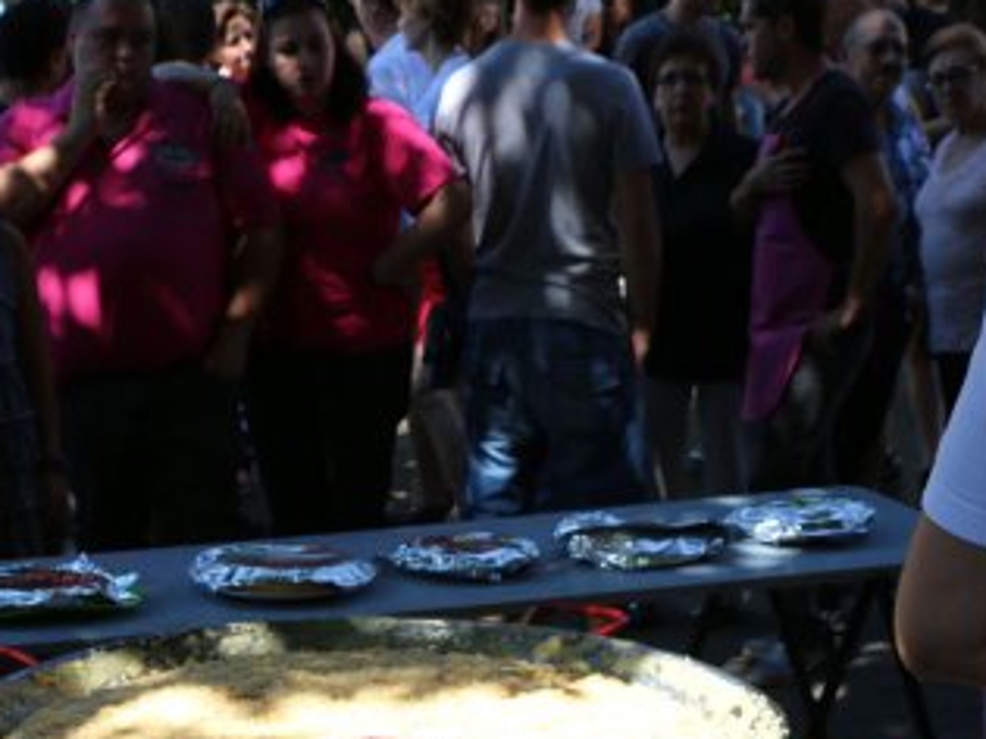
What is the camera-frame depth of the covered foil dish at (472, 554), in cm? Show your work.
Opposite edges: (385, 558), (540, 558)
Real span across the line of sight ≈ 32.2 cm
Span in pixels = 540 - 385 = 155 px
Focal length ≈ 2400 px
Depth = focal length × real span / span in pixels = 2400 × 32.2 / 155 = 498.6 cm
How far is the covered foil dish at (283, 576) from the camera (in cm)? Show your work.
Opposite edges: (190, 573), (377, 573)
Real span across the line of sight ≈ 37.7 cm
Span in pixels = 377 - 190 = 187 px
Depth = focal length × real span / span in pixels = 2400 × 37.7 / 187 = 483.9 cm
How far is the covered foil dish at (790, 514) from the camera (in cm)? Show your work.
Opposite edges: (724, 524), (876, 513)
Real span across the line of sight ≈ 33.0 cm
Span in pixels = √((876 - 724)² + (524 - 513)²) = 152 px
Depth = focal length × real span / span in pixels = 2400 × 33.0 / 152 = 521.1 cm
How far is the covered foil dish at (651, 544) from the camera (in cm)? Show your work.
Opposite edges: (554, 537), (725, 542)
Real span across the line of sight ≈ 36.4 cm
Span in pixels = √((725 - 554)² + (542 - 537)²) = 171 px
Depth = focal length × real span / span in pixels = 2400 × 36.4 / 171 = 510.9 cm
